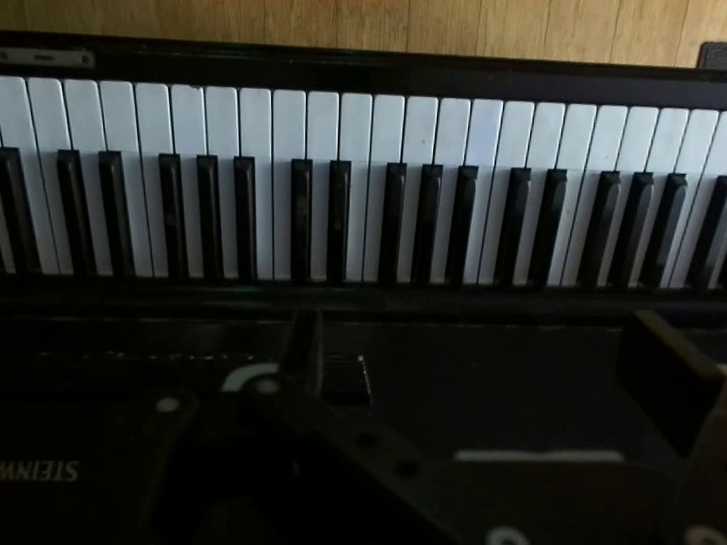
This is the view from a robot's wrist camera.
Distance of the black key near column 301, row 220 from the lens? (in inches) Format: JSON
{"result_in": 16.5}
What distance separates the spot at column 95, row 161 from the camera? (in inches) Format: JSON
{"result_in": 15.8}
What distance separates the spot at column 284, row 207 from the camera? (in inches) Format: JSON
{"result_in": 16.6}
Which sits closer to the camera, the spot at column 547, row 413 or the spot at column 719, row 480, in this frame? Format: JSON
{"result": "spot at column 719, row 480"}
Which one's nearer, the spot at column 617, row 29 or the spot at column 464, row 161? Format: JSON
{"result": "spot at column 464, row 161"}
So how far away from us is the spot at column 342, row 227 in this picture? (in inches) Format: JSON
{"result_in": 16.7}
